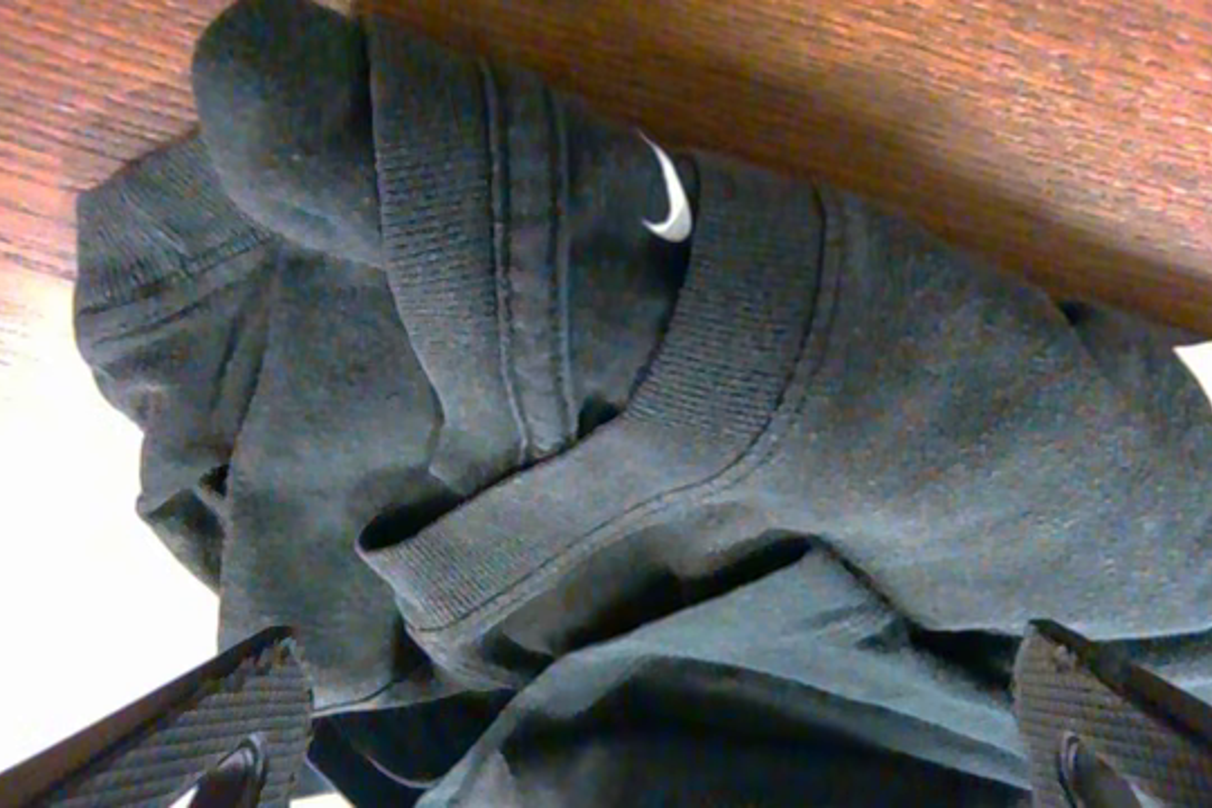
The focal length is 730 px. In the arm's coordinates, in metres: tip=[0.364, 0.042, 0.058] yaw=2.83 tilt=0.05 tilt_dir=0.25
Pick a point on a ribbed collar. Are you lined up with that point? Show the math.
Ribbed collar: pixel (618, 450)
Where the gripper would land: (670, 504)
Gap right in the picture ~ -0.009 m
Gap up in the picture ~ 0.012 m
Picture right, in the arm's axes = (cos(yaw), sin(yaw)) = (cos(2.83), sin(2.83)) = (-0.952, 0.307)
Picture up, in the arm's axes = (-sin(yaw), cos(yaw)) = (-0.307, -0.952)
Move = gap right * picture right + gap up * picture up = -0.009 * (-0.952, 0.307) + 0.012 * (-0.307, -0.952) = (0.005, -0.014) m
Goal = tip + move = (0.364, 0.042) + (0.005, -0.014) = (0.369, 0.028) m
Distance to move = sqrt(0.005**2 + (-0.014)**2) = 0.015 m
Lined up (within 0.02 m)? 0.015 < 0.02, so yes
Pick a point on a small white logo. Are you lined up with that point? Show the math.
Small white logo: pixel (676, 221)
Where the gripper would land: (670, 504)
Gap right in the picture ~ -0.001 m
Gap up in the picture ~ 0.048 m
Picture right, in the arm's axes = (cos(yaw), sin(yaw)) = (cos(2.83), sin(2.83)) = (-0.952, 0.307)
Picture up, in the arm's axes = (-sin(yaw), cos(yaw)) = (-0.307, -0.952)
Move = gap right * picture right + gap up * picture up = -0.001 * (-0.952, 0.307) + 0.048 * (-0.307, -0.952) = (-0.014, -0.046) m
Goal = tip + move = (0.364, 0.042) + (-0.014, -0.046) = (0.350, -0.004) m
Distance to move = sqrt((-0.014)**2 + (-0.046)**2) = 0.048 m
Lined up (within 0.02 m)? 0.048 >= 0.02, so no
